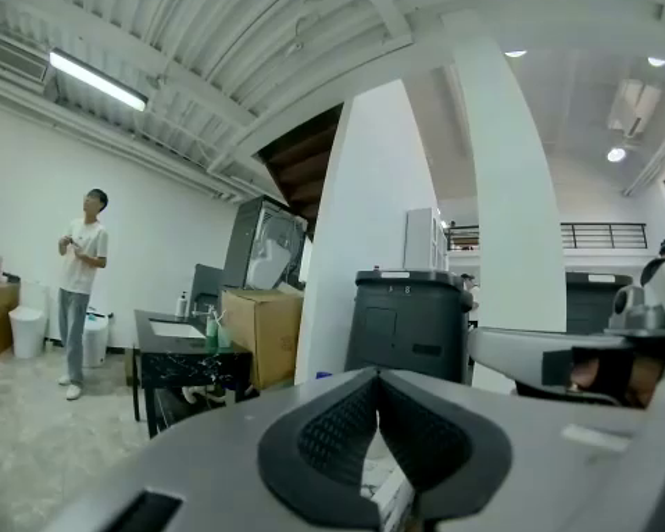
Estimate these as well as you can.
Question: What's the depth to pixel column 450, row 328, in metres? Digits only.
Answer: 0.752

Question: Guess how far pixel column 511, row 218 is from the lens. I need it in metres. Digits only.
Answer: 0.411

Question: Say whether pixel column 519, row 222 is located less than 0.23 meters from the camera that shot this.
Answer: nope

Question: Which object has the greater depth, pixel column 547, row 234 or pixel column 311, row 343?
Answer: pixel column 311, row 343

Question: distance from camera to pixel column 221, row 231, in metres? Digits only.
Answer: 3.332

Question: Please determine how far apart pixel column 519, row 222 and pixel column 311, row 343 are. I need it in metres. Digits only.
Answer: 0.998

